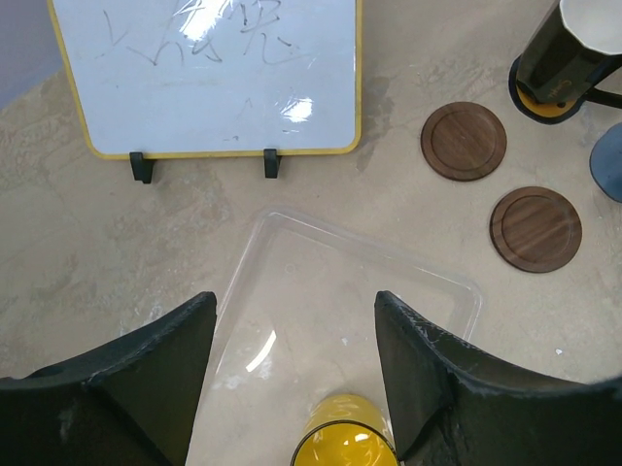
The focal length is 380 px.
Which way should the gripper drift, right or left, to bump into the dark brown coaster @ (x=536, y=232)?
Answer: Right.
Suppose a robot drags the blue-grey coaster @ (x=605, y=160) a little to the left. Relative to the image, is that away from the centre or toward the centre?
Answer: Toward the centre.
